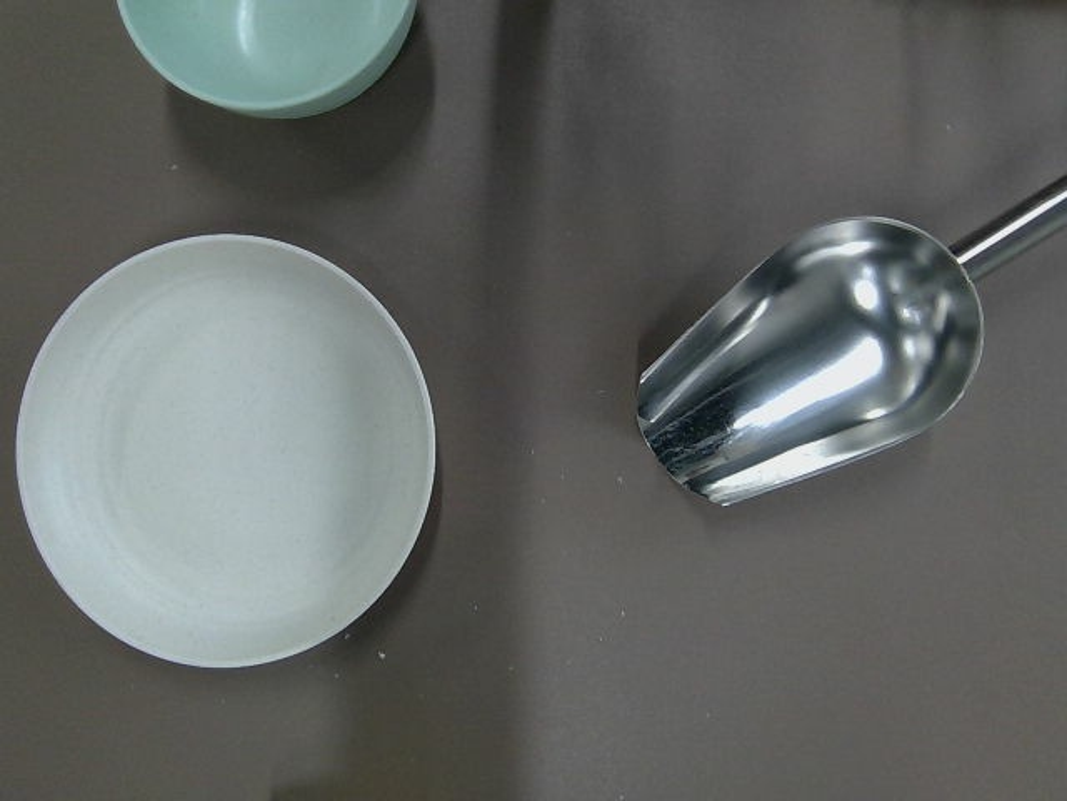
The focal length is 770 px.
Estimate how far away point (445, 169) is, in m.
0.376
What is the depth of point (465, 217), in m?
0.375
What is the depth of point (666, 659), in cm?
36.1
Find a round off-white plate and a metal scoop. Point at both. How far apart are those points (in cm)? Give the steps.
Round off-white plate: at (224, 449), depth ~ 37.7 cm
Metal scoop: at (842, 349), depth ~ 33.8 cm
Gap in the image plane ~ 29.1 cm
Depth gap = 37.7 - 33.8 = 3.9 cm
Distance = sqrt(gap in the image plane**2 + depth gap**2) = sqrt(29.1**2 + 3.9**2) = 29.4 cm
